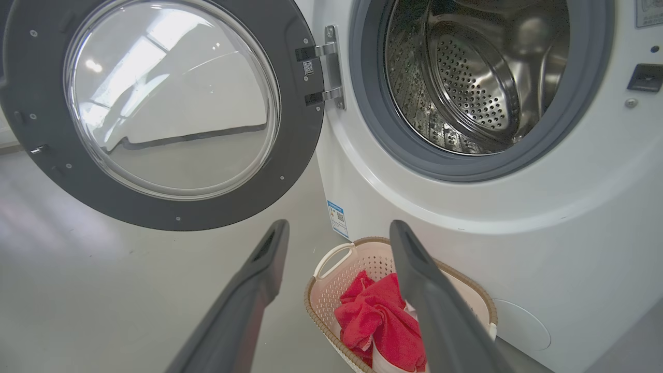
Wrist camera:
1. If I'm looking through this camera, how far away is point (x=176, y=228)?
47.8 cm.
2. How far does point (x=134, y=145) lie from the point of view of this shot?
Close to 35.5 cm.
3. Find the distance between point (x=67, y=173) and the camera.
That's 37.0 cm.
